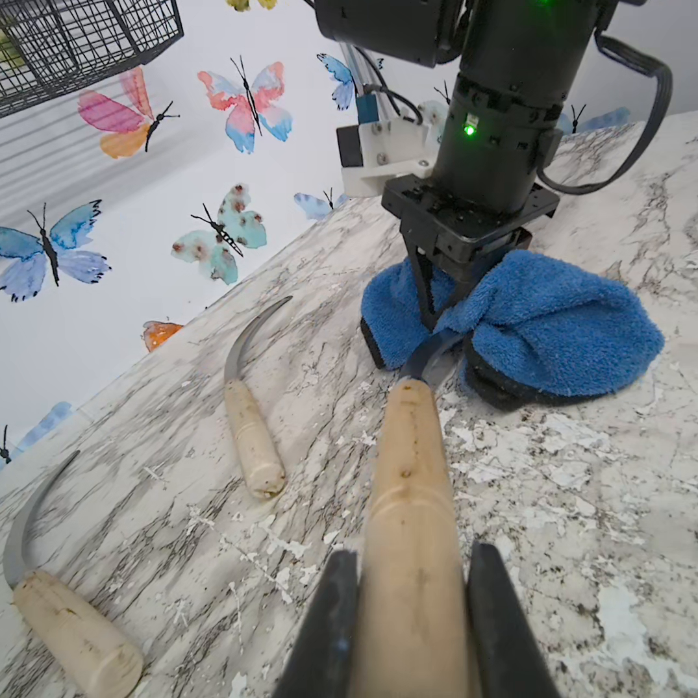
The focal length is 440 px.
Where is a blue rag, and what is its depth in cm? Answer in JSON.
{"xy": [556, 327], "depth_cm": 23.9}
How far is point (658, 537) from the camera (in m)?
0.176
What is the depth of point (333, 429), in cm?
30.0
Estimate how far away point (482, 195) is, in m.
0.231
